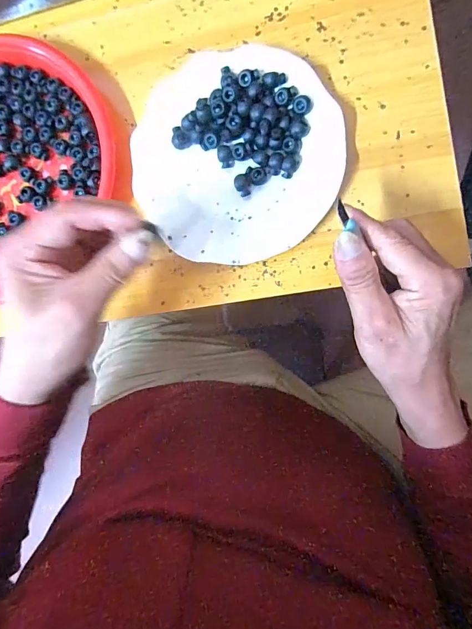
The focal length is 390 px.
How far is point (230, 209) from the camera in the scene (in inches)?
14.20

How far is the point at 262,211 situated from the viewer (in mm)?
355

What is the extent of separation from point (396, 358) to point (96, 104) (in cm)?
33.6

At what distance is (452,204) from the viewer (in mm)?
333

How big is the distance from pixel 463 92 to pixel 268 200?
2.343 ft

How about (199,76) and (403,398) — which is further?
(199,76)

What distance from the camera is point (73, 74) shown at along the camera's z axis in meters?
0.360

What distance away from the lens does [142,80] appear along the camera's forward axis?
0.375m

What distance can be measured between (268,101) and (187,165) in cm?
9.1

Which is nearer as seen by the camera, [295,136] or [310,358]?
[295,136]

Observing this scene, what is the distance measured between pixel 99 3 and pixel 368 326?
40.6 centimetres

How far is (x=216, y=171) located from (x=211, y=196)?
2.5 cm

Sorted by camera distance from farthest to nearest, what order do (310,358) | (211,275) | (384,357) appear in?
(310,358)
(211,275)
(384,357)

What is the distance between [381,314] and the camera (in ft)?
0.809

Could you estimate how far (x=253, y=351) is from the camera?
18.90 inches

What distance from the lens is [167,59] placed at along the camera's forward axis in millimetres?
370

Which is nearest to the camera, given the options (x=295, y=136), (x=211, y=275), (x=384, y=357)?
(x=384, y=357)

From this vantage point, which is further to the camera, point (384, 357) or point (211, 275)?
point (211, 275)

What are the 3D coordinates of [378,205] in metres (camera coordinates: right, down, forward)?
(0.126, -0.096, 0.345)

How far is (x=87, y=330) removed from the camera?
0.235 meters

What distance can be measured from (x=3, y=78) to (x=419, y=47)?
15.52 inches

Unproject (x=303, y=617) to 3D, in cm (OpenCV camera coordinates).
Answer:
(5.4, 24.5, 32.4)

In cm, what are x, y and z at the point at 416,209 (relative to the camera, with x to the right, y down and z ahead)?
(15.6, -9.1, 34.0)
